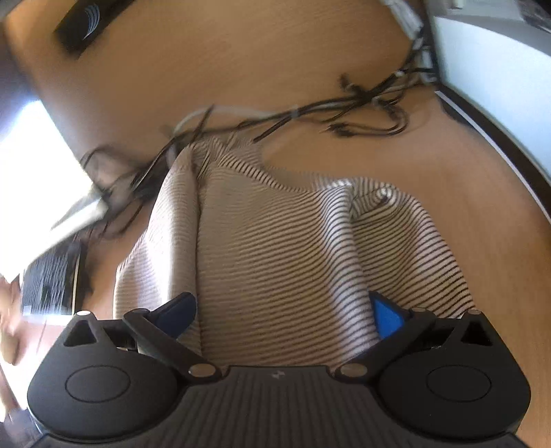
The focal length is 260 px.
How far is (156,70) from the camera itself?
285mm

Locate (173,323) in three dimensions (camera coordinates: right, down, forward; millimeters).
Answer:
(-47, 37, 97)

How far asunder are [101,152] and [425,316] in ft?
1.763

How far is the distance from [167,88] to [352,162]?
0.290 m

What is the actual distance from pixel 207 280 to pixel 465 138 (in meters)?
0.272

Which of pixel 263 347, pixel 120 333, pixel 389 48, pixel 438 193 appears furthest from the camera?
pixel 389 48

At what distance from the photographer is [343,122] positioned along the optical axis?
29.4 cm

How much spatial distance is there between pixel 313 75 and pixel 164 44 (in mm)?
220

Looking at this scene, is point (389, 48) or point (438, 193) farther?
point (389, 48)

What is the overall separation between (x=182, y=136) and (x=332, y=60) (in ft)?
0.753

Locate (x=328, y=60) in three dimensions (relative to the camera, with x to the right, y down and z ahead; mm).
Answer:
(61, -240, 288)

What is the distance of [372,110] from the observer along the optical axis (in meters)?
0.291

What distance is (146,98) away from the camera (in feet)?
1.041

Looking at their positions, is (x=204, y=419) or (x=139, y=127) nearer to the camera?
(x=204, y=419)

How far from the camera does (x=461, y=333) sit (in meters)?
0.066

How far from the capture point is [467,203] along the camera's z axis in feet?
0.541

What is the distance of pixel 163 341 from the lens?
0.068 metres

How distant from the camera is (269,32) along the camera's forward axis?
25.8 cm

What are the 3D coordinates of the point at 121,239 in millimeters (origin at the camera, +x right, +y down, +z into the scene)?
(-267, 6, 359)

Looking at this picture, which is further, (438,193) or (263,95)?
(263,95)

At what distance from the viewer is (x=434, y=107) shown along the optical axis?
252mm

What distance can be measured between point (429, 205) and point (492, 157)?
0.098 m

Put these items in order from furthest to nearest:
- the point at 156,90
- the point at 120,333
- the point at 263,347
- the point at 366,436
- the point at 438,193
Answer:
1. the point at 156,90
2. the point at 438,193
3. the point at 263,347
4. the point at 120,333
5. the point at 366,436
